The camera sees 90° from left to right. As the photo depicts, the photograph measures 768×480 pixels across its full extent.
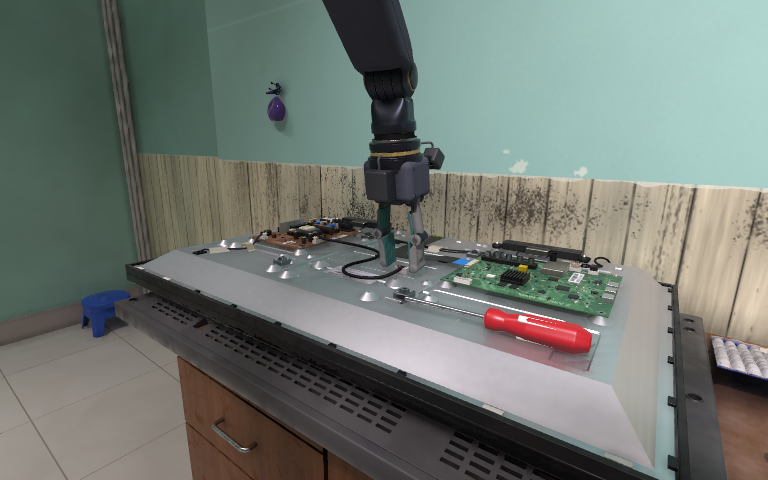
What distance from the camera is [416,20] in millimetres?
782

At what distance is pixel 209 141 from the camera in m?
1.582

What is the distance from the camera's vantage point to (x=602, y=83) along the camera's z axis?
24.00 inches

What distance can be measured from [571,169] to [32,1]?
7.289 ft

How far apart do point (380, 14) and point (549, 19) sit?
421mm

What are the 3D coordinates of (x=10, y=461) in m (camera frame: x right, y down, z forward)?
(-1.052, 0.624, 1.093)

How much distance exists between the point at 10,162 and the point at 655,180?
7.470ft

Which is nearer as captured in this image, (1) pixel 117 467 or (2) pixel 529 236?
(2) pixel 529 236

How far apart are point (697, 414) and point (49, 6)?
246.9 cm

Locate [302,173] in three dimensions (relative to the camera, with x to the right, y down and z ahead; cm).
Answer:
(-22.5, -18.3, 107.0)

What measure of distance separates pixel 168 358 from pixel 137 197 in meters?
0.916

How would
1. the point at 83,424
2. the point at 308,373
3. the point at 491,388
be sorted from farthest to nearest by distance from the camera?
the point at 83,424 > the point at 308,373 > the point at 491,388

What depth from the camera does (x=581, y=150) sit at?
645 millimetres

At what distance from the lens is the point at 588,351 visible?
0.326 m

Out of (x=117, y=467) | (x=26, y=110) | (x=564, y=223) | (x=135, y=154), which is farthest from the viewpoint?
(x=135, y=154)

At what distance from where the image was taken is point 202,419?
2.775 ft

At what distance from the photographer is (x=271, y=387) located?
396 mm

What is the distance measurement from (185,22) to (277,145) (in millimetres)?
865

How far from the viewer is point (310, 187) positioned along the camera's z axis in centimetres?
106.0

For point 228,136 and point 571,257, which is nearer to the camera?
point 571,257

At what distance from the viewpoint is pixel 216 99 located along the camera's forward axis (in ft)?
4.117

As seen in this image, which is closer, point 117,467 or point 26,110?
point 117,467

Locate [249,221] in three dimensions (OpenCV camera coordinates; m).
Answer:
(-0.439, -0.060, 1.267)
